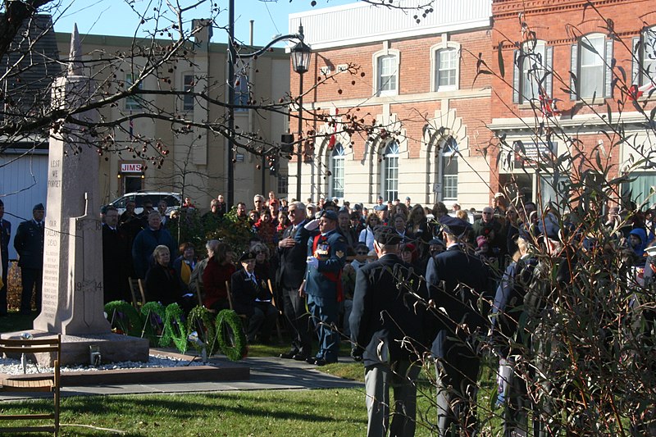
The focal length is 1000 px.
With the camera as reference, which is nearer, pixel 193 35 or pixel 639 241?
pixel 193 35

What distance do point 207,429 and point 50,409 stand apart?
1.60 metres

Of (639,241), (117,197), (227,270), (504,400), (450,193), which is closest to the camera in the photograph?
(504,400)

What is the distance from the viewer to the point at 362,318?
7.64m

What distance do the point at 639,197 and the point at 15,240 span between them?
15.5 metres

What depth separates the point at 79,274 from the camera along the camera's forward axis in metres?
12.2

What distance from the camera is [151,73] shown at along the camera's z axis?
7.13m

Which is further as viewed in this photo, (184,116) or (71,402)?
(71,402)

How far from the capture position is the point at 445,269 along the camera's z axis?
779cm

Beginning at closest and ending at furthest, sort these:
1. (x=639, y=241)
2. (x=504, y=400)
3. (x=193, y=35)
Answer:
(x=504, y=400), (x=193, y=35), (x=639, y=241)

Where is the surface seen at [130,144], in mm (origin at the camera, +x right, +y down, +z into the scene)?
(-1802, -674, 9141)

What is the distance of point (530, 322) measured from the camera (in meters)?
3.75

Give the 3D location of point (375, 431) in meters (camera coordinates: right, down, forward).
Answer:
(0.36, 1.61, 7.57)

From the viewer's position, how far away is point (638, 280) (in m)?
3.94

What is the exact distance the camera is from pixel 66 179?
480 inches

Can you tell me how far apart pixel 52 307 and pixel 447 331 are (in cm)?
639

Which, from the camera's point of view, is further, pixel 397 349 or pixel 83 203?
pixel 83 203

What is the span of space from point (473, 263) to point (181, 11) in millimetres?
2983

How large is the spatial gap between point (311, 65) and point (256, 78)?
13.1 metres

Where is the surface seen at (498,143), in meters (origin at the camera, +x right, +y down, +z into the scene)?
(0.71, -0.31, 4.13)

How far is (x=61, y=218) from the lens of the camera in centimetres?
1226

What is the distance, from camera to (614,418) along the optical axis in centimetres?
375

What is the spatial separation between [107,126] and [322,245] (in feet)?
19.5
